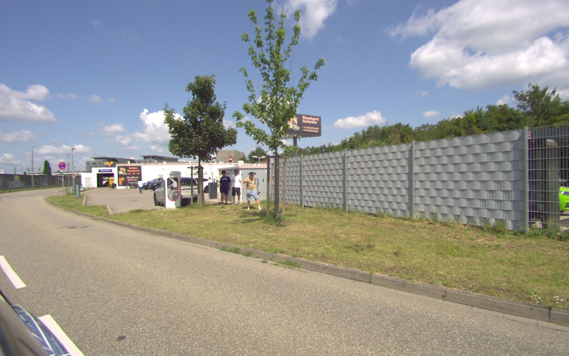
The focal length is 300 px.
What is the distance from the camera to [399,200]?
860 centimetres

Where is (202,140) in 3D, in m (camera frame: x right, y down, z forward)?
(-3.40, -1.49, 12.50)

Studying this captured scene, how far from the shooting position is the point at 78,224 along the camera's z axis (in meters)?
11.6

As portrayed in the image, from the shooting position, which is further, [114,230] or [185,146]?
[185,146]

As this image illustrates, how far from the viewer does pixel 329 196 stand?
1108 centimetres

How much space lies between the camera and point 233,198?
1406cm

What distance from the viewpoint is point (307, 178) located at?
12.1 m

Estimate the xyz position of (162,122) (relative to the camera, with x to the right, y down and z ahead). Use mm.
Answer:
(-4995, -2220, 12346)

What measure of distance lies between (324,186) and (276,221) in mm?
3337

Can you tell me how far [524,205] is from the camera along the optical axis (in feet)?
20.2

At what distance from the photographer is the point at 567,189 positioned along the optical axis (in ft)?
18.3

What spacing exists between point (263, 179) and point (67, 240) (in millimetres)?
9700

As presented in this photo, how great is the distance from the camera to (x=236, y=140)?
42.2 ft

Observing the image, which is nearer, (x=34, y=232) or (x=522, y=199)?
(x=522, y=199)

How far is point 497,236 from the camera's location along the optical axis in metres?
6.10

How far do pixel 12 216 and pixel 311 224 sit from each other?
16.0 meters

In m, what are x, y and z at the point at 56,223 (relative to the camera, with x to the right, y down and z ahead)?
(-9.09, 1.75, 11.91)

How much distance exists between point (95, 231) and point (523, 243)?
36.8 feet

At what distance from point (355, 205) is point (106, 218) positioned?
997cm

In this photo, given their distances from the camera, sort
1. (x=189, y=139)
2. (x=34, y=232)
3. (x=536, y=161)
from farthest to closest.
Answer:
(x=189, y=139) → (x=34, y=232) → (x=536, y=161)

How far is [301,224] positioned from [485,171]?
4.53m

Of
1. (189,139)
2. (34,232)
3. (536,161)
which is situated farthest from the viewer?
(189,139)
